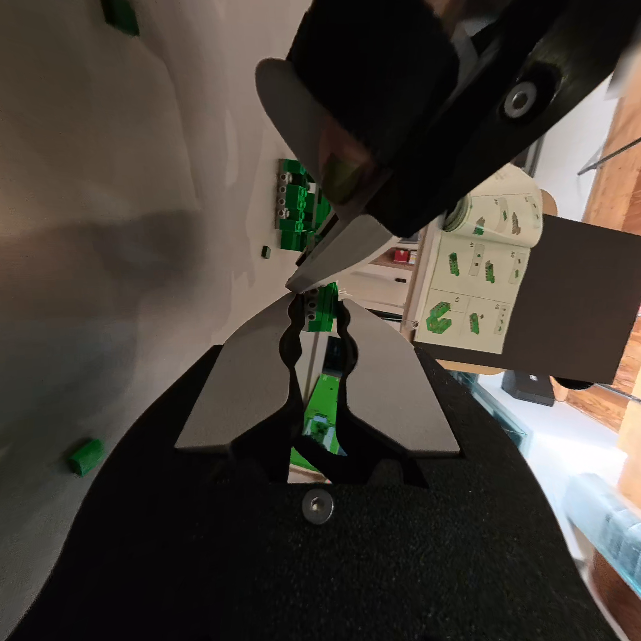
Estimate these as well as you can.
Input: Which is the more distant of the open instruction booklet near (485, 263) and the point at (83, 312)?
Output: the open instruction booklet near (485, 263)
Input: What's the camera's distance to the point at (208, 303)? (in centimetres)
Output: around 14 centimetres
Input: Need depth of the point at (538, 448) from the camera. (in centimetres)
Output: around 255 centimetres
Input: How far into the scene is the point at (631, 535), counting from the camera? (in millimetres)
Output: around 1842 millimetres
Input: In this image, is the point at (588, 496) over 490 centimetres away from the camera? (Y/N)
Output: N
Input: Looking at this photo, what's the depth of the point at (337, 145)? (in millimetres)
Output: around 71 millimetres
